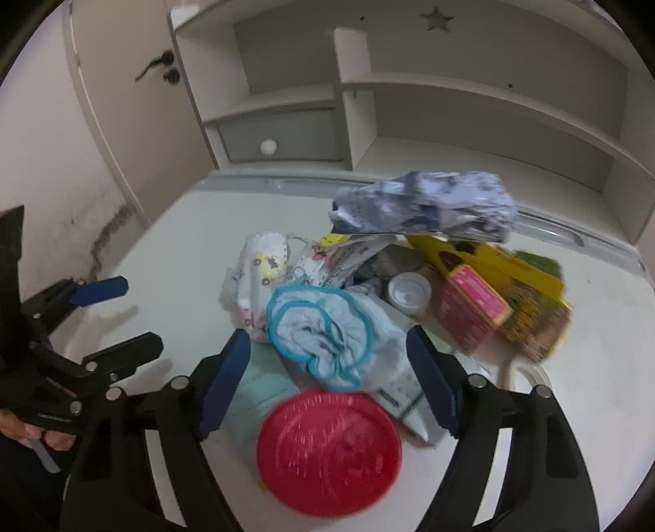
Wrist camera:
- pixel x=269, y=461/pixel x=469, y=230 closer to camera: pixel x=269, y=461
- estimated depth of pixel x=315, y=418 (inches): 4.7
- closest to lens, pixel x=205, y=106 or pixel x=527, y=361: pixel x=527, y=361
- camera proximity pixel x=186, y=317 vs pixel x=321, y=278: pixel x=321, y=278
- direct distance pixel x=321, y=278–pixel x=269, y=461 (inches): 4.7
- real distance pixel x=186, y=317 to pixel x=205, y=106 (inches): 13.6
